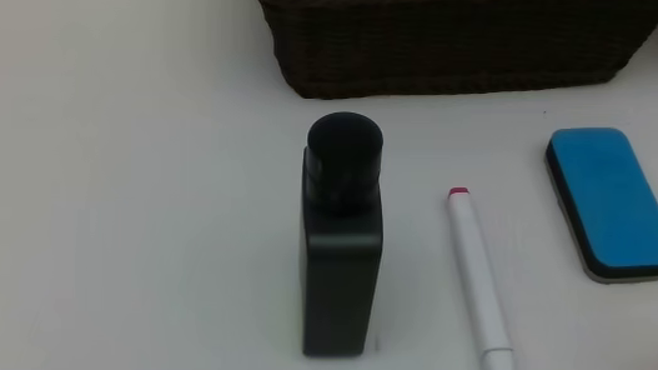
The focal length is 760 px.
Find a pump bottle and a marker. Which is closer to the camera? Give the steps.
Pump bottle: pixel (341, 256), depth ≈ 33.3 cm
Marker: pixel (485, 301), depth ≈ 42.1 cm
Depths: 33.3 < 42.1
Closer: pump bottle
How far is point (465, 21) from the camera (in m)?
0.471
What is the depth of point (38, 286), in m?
0.434
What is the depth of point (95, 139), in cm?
50.4
